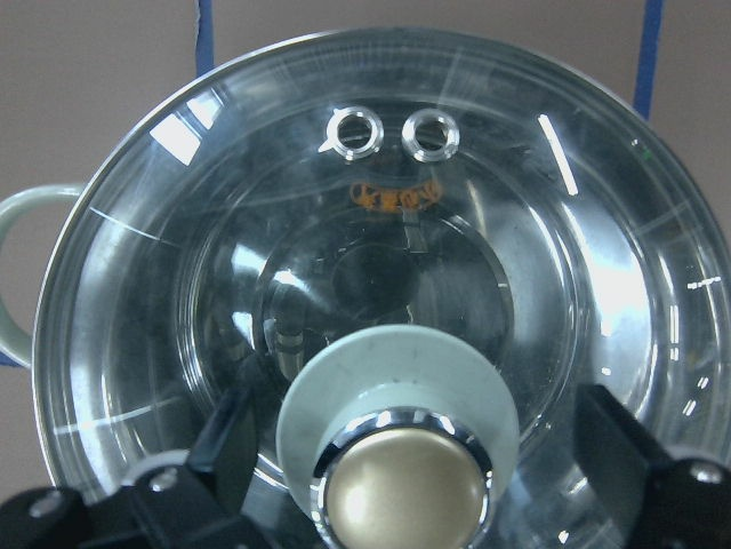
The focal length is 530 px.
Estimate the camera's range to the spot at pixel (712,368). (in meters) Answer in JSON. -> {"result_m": 0.180}
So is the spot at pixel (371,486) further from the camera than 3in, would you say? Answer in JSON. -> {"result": true}
